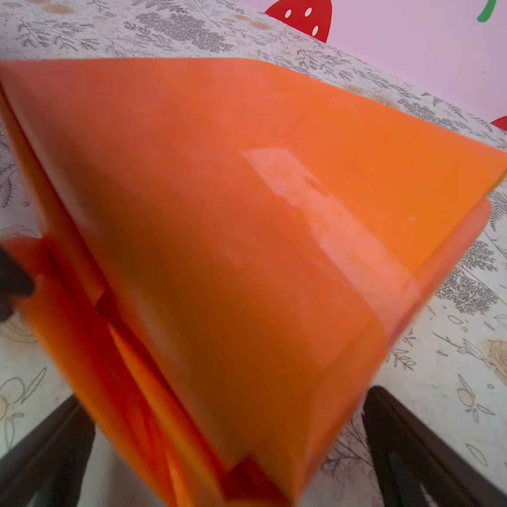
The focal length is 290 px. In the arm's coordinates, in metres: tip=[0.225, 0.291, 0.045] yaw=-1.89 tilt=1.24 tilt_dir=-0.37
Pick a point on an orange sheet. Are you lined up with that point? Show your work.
Orange sheet: pixel (259, 215)
Spot straight below the gripper: (212, 434)
Offset right in the picture ≈ 0.001 m
Offset up in the picture ≈ 0.033 m
Picture right, in the arm's axes = (cos(yaw), sin(yaw)) = (cos(-1.89), sin(-1.89)) = (-0.314, -0.949)
Picture up, in the arm's axes = (-sin(yaw), cos(yaw)) = (0.949, -0.314)
Move = offset right × picture right + offset up × picture up = 0.001 × (-0.314, -0.949) + 0.033 × (0.949, -0.314) = (0.031, -0.011) m
New position = tip + move = (0.225, 0.291) + (0.031, -0.011) = (0.256, 0.280) m
Distance to move = √(0.031² + (-0.011)²) = 0.033 m
Lined up (within 0.02 m)? 0.033 ≥ 0.02, so no
